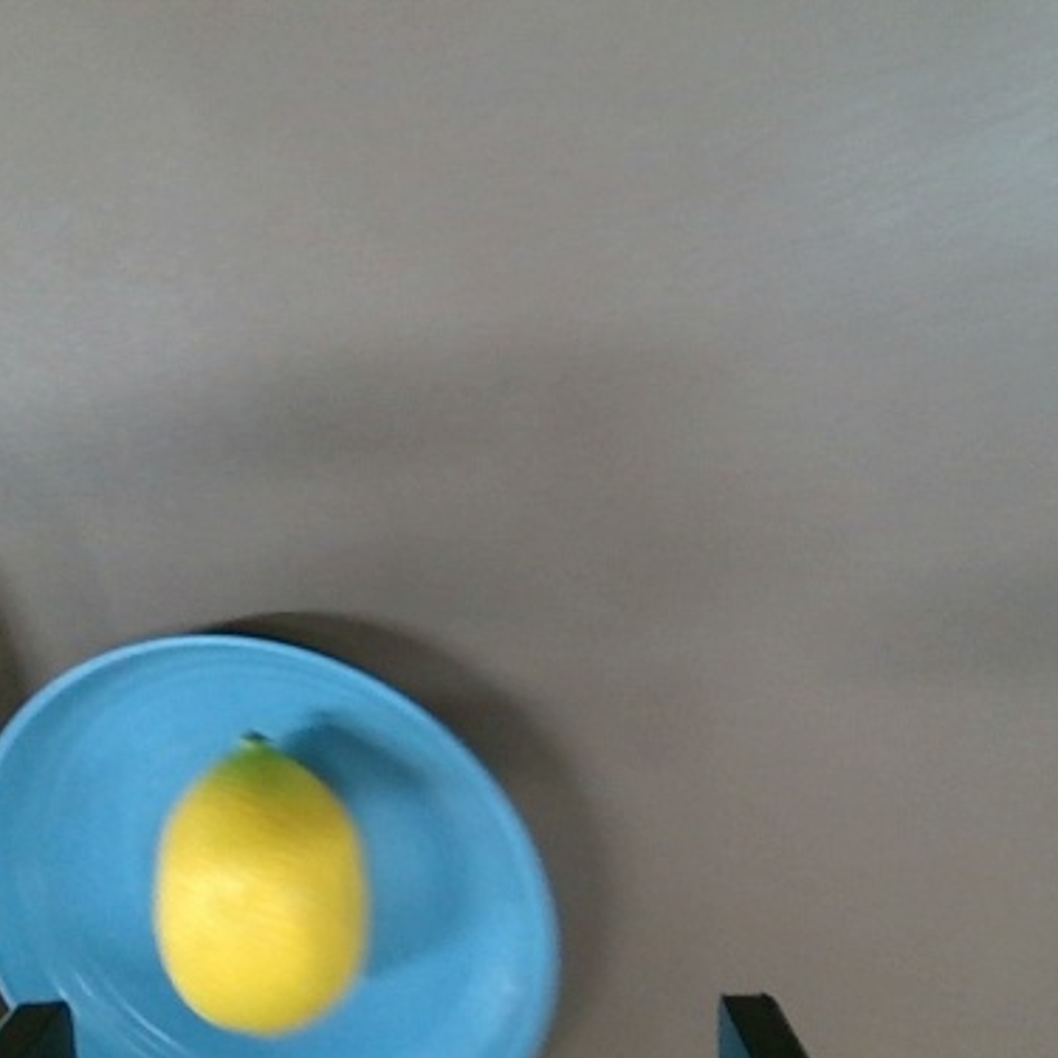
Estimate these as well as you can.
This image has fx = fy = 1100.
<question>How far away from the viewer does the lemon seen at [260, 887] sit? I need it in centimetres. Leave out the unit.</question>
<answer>30.7</answer>
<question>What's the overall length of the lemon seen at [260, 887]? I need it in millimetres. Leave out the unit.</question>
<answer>88</answer>
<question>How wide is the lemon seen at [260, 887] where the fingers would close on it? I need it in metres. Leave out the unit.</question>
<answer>0.060</answer>
